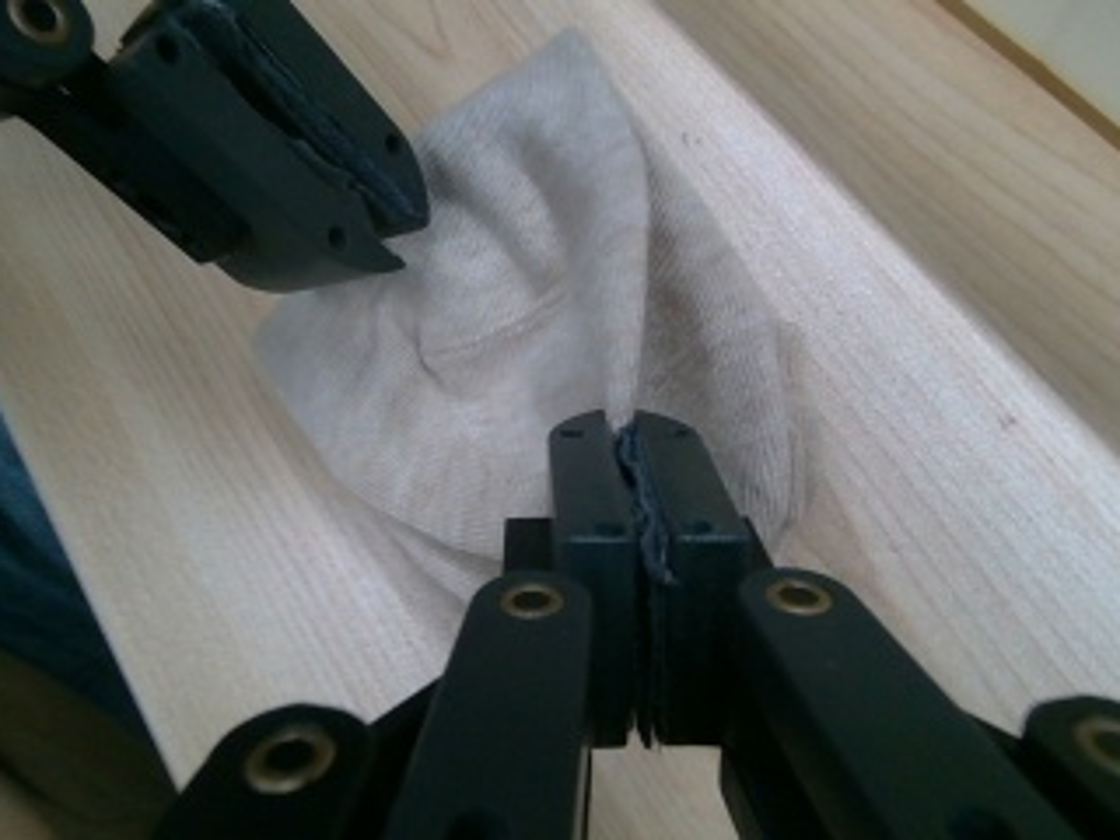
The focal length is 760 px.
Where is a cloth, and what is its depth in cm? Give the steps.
Location: (453, 376)
Endpoints: (359, 496), (727, 246)
Size in the image = sqrt((727 - 359)^2 + (496 - 246)^2) = 445 px
True size ≈ 8.4 cm
Distance from the camera = focal length * true size / size in the image = 760 * 8.4 / 445 = 14.3 cm
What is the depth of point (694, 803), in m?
0.125
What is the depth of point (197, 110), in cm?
8.3
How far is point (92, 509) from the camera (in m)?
0.156
